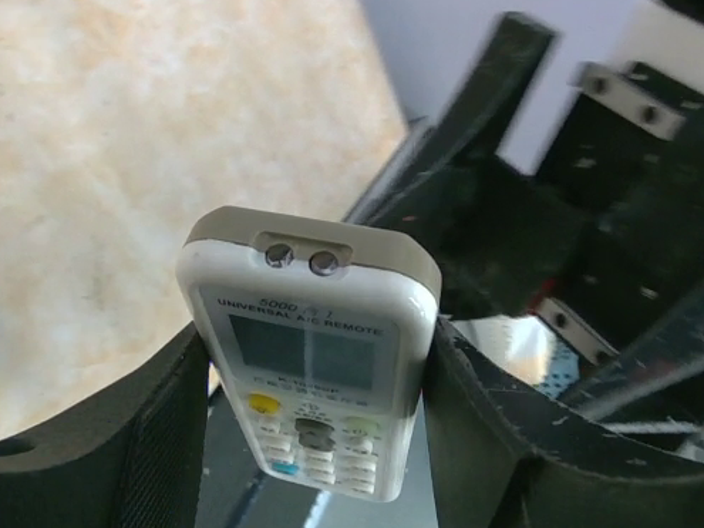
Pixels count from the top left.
Operator: From the camera, how far is the point at 519,150 (millimeters)? A rough figure will do. Leave out the unit.
Robot: 758
Operator: Tell me the distance from the viewpoint to the point at 391,310. I need it in millimeters. A rough figure will do. Leave out the unit.
Robot: 105
Operator: How far does the point at 269,285 lie from the point of view of this shot (millimeters)? A rough figure will do. Leave out the unit.
Robot: 106
Operator: Let me know the depth of the point at 595,2. I need it in millimeters. A rough figure will do. Leave out the unit.
Robot: 640
Operator: The point at 29,312 vs the point at 441,36, which is nearer the lens?
Robot: point at 29,312
